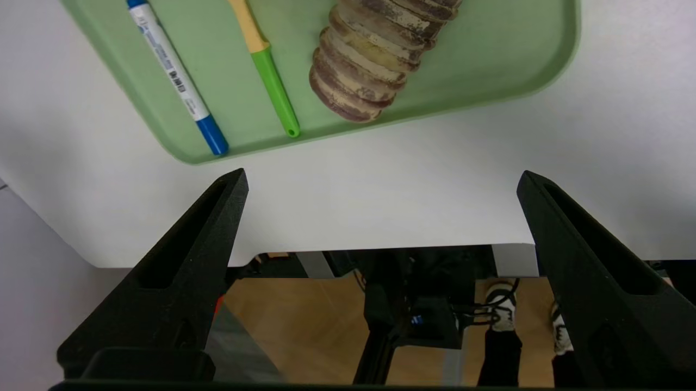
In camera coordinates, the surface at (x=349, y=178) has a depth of 13.5 inches.
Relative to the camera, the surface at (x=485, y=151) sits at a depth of 11.0 inches.
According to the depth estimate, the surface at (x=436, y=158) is 11.8 inches from the camera.
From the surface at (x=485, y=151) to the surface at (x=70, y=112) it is 19.2 inches.
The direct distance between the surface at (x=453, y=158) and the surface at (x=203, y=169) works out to 11.1 inches.
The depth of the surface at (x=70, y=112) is 17.1 inches.
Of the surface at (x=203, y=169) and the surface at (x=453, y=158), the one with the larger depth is the surface at (x=203, y=169).
